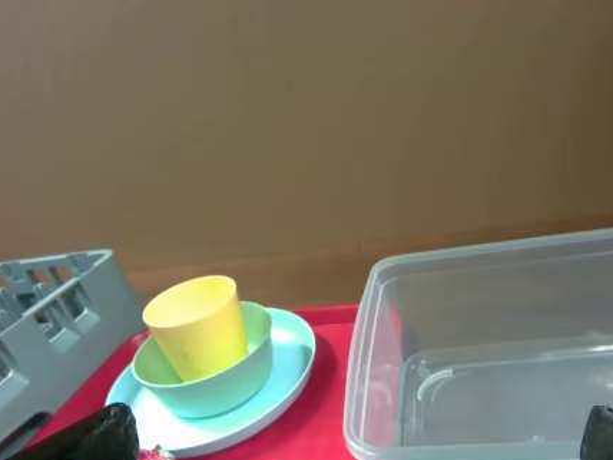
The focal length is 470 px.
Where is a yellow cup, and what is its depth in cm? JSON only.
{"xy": [194, 317], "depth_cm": 35.5}
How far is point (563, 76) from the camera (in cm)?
51.7
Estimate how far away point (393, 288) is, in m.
0.343
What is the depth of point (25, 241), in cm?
71.7
